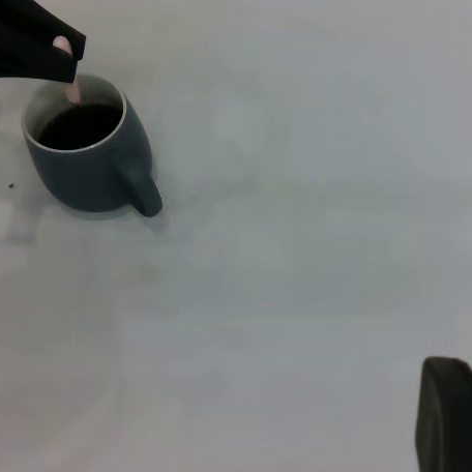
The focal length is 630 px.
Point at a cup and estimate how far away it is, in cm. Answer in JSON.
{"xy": [85, 166], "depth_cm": 49.1}
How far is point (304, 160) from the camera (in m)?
0.577
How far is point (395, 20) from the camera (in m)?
0.669
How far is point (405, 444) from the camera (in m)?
0.453
